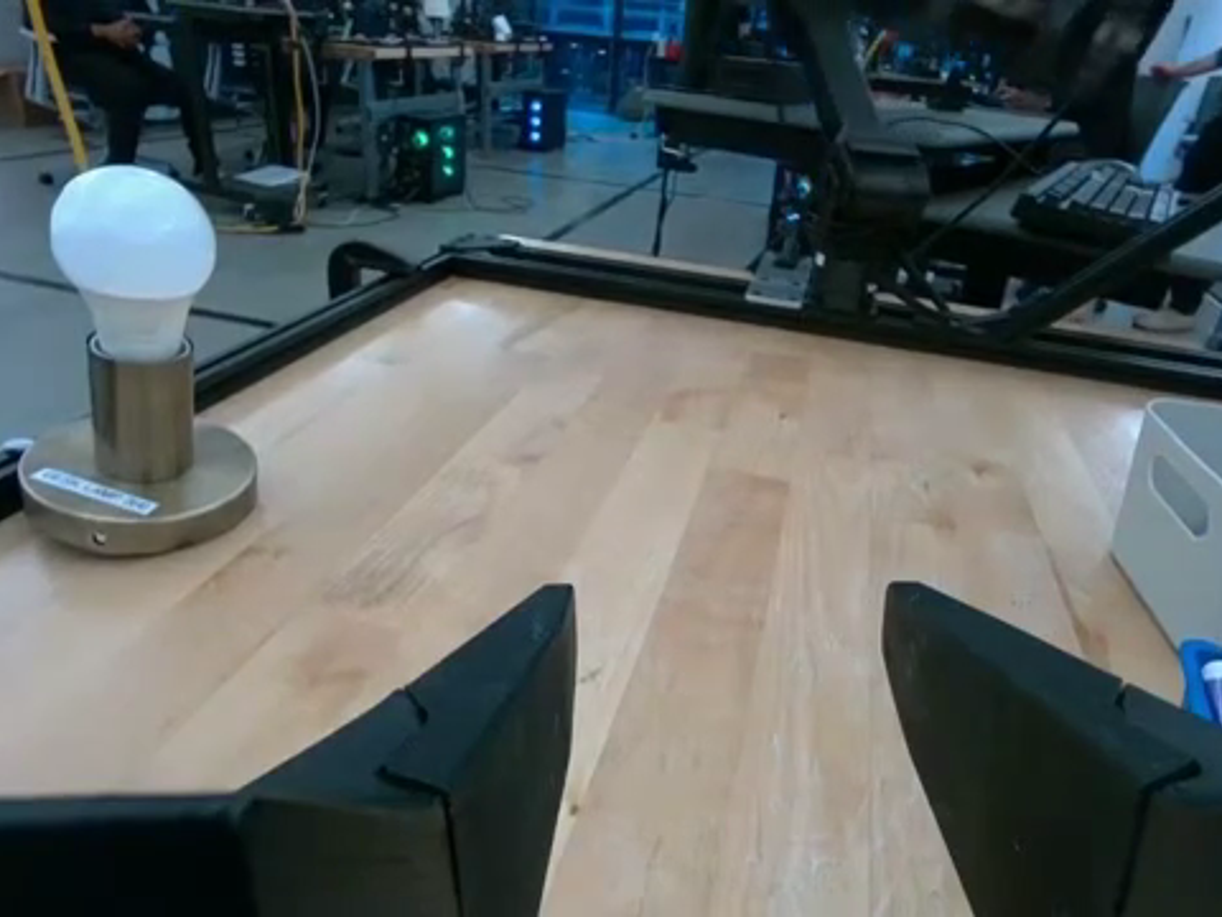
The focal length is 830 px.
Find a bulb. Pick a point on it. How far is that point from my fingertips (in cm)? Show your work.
Where the fingertips would meet: at (727, 611), depth ≈ 11.0 cm
Bulb: at (131, 230), depth ≈ 32.1 cm
Ahead = object depth - fingertip depth = 32.1 - 11.0 = 21.1 cm
Right of the fingertips ≈ -21.4 cm
Down from the fingertips ≈ -11.2 cm
Straight-line distance = sqrt(ahead^2 + right^2 + down^2) = sqrt(21.1^2 + (-21.4)^2 + (-11.2)^2) = 32.1 cm
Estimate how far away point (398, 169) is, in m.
4.481
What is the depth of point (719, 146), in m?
1.174
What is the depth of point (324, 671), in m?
0.316
